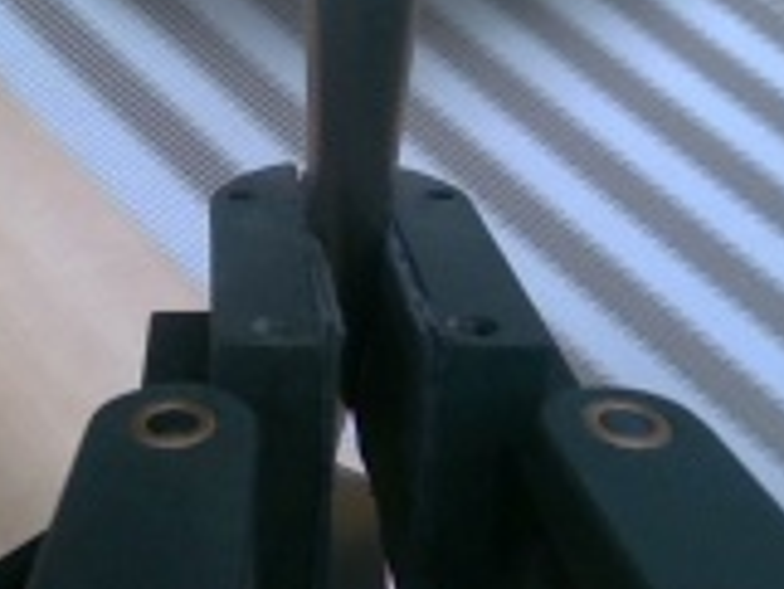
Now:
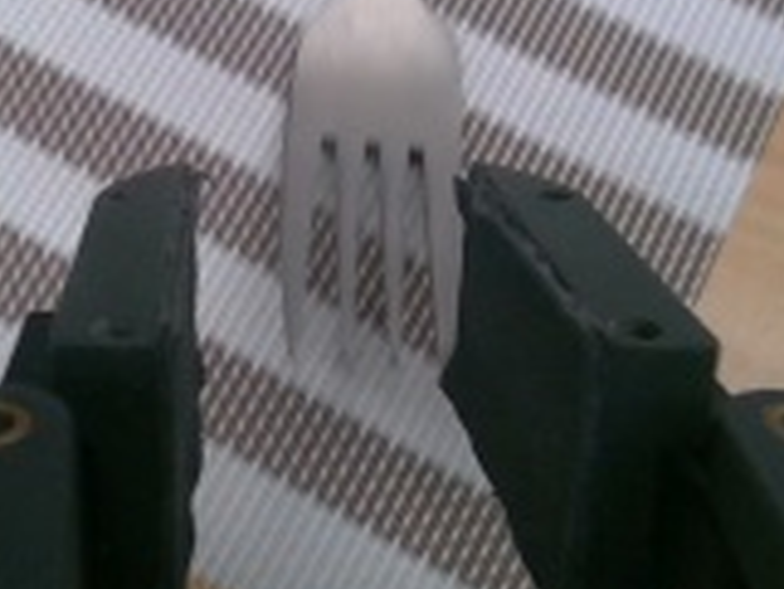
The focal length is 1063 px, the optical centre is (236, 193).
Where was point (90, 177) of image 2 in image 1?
hidden
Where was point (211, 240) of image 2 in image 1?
hidden
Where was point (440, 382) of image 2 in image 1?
hidden
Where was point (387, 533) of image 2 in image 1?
out of view
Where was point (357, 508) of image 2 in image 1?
out of view
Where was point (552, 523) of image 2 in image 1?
on the gripper
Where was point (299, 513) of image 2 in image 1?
out of view
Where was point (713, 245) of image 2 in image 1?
out of view
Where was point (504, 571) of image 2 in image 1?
out of view
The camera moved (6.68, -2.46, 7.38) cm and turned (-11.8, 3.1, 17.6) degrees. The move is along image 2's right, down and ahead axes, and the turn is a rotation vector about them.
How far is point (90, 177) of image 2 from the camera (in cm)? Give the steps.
Same point in image 1: hidden, so can't triangulate
Depth by eye ≈ 14.5 cm
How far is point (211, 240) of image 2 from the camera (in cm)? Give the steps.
Same point in image 1: hidden, so can't triangulate
Depth by eye ≈ 14.2 cm
